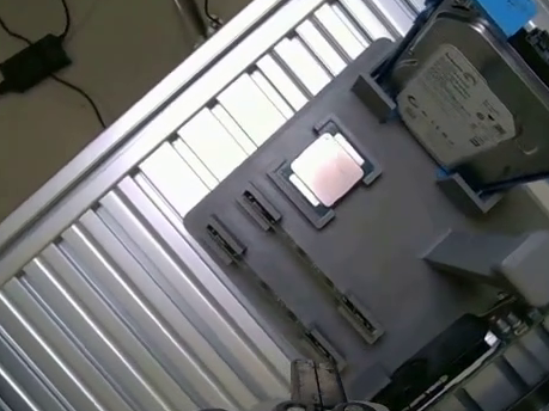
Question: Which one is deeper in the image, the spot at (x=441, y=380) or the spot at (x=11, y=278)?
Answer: The spot at (x=11, y=278).

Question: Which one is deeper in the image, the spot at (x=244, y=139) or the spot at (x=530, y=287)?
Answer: The spot at (x=244, y=139).

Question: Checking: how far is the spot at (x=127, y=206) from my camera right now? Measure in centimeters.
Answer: 36 centimetres.

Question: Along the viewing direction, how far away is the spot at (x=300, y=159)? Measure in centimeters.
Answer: 34 centimetres.

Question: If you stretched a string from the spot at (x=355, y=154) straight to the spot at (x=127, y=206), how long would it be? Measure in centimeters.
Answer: 18 centimetres.

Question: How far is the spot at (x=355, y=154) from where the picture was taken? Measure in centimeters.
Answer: 34 centimetres.

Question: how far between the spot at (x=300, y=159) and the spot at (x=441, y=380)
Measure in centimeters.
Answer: 17 centimetres.

